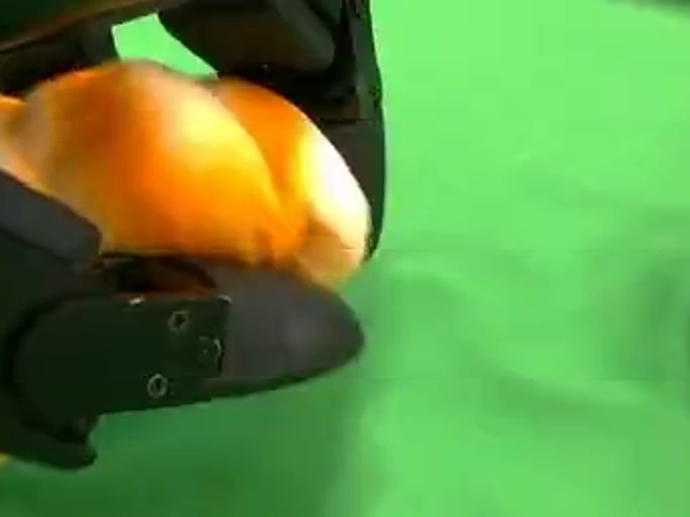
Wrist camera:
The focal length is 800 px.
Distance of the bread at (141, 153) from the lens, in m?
0.106 m
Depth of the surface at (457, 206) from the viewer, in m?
0.228 m
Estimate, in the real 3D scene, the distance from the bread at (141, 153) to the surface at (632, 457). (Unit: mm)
111 mm
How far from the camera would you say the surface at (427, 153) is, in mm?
252 mm
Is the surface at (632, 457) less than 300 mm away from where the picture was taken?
yep
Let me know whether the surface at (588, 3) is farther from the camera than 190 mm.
yep
